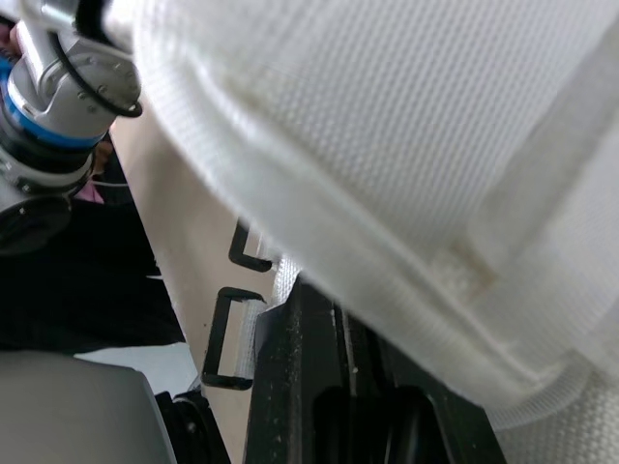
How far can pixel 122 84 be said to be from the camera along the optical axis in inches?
8.97

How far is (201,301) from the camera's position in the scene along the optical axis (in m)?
0.249

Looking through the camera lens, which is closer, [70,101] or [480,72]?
[480,72]

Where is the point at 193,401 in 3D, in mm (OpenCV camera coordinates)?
(-99, 144, 319)

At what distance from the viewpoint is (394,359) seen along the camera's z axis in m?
0.059

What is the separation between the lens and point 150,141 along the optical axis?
0.324 m

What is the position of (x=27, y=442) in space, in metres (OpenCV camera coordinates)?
(-0.169, 0.126, 0.224)

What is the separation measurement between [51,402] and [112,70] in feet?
0.700

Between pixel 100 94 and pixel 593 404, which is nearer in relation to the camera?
pixel 593 404

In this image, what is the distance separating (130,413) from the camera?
265 mm

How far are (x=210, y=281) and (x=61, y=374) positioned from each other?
0.126 metres

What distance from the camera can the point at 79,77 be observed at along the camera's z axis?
20.8 centimetres

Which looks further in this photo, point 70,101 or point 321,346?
point 70,101

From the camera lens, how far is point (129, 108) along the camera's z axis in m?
0.241

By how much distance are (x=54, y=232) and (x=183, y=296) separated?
0.137 m

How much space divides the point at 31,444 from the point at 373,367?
0.865ft

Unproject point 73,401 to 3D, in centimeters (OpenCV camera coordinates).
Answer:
(-15.8, 11.3, 24.9)

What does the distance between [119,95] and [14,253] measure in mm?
167

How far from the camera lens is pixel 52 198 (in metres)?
0.285

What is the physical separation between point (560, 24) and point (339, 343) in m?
0.059

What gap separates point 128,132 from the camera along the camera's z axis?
14.09 inches
